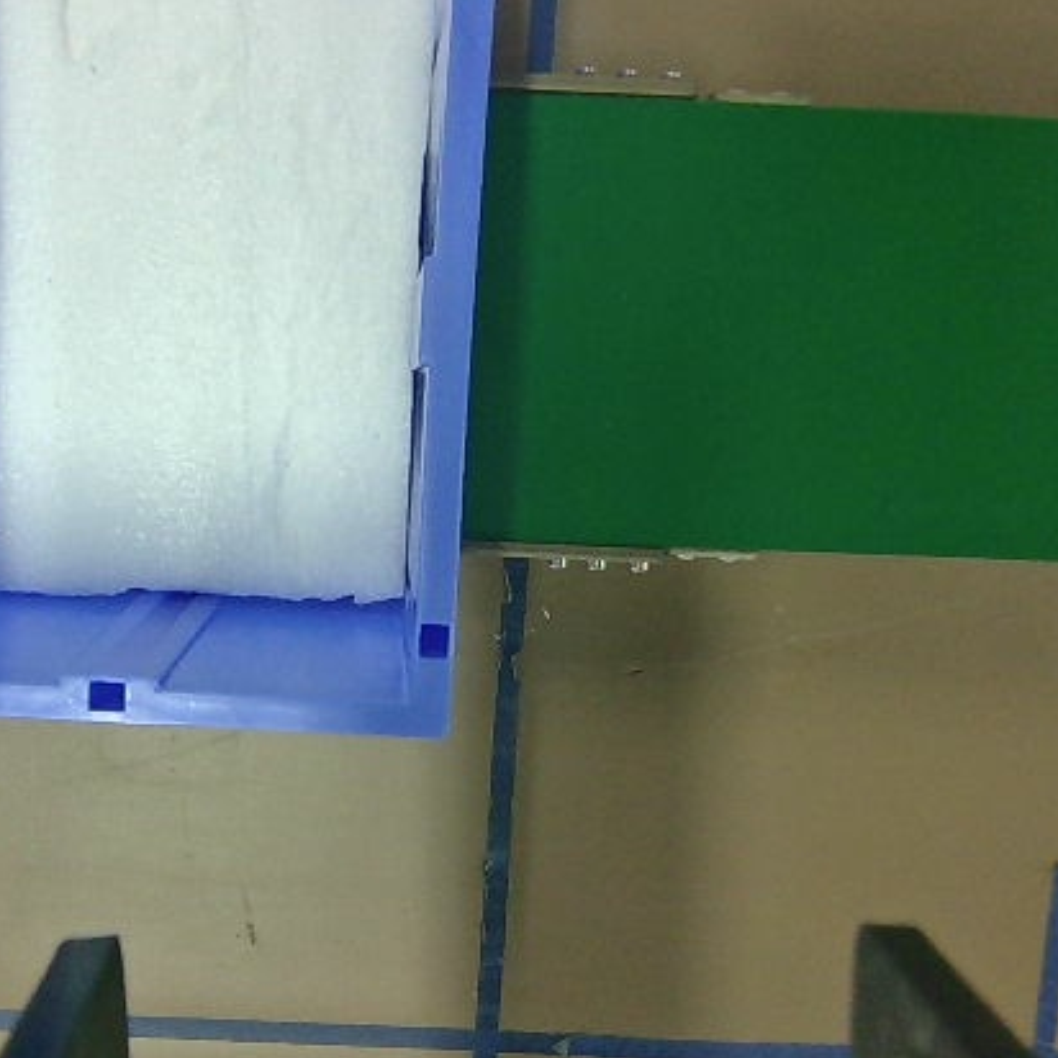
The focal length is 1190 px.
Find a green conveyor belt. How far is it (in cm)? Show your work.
Position in the image: (776, 329)
Edges: (832, 550), (847, 112)
Apparent span = √((847 − 832)² + (550 − 112)²) = 438 px
Actual span ≈ 14.6 cm
Distance = focal length × actual span / apparent span = 1190 × 14.6 / 438 = 39.7 cm
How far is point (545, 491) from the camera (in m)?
0.41
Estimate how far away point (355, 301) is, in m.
0.44
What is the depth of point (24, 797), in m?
0.50
